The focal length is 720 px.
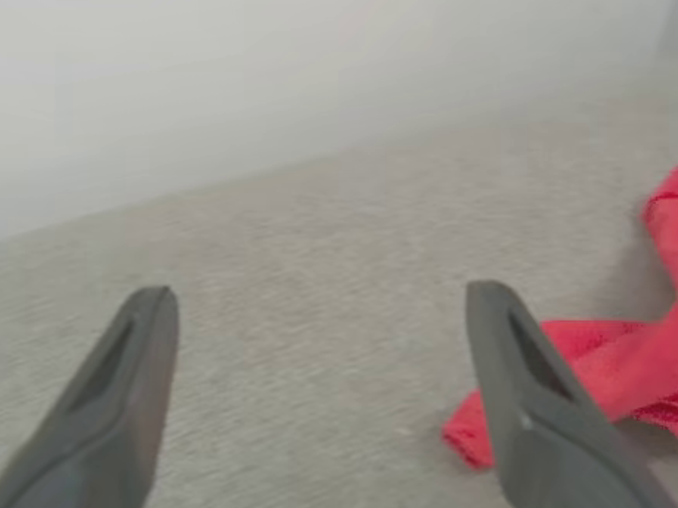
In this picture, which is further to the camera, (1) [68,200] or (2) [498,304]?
(1) [68,200]

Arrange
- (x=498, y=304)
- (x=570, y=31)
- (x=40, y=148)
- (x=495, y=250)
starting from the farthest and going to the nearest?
(x=570, y=31) > (x=40, y=148) > (x=495, y=250) > (x=498, y=304)

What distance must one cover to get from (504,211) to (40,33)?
1.063ft

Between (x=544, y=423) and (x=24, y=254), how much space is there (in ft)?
1.101

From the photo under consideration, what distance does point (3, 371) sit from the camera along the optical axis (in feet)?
0.966

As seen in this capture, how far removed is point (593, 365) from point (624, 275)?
78 millimetres

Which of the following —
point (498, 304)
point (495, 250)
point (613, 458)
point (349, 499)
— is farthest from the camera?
point (495, 250)

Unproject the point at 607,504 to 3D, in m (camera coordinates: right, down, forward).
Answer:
(0.026, 0.024, 0.069)

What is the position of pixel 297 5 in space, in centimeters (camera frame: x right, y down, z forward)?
(-3.0, -18.6, 53.4)

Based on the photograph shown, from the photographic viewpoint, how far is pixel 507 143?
0.428 metres

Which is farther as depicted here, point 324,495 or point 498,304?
point 324,495

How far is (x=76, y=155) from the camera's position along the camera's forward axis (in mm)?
527

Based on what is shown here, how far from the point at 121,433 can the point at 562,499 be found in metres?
0.048

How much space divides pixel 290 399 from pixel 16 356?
119mm

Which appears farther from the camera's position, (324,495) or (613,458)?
(324,495)

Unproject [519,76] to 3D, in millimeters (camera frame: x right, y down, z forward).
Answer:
(167, -165, 663)

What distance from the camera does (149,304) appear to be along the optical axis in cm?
9.9

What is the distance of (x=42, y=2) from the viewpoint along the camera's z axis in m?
0.460

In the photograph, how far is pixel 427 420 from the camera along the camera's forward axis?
0.875ft

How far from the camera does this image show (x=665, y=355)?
0.254 metres

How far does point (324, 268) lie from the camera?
1.108 feet

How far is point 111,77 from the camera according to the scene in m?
0.506

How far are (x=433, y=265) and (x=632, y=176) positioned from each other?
13.7cm
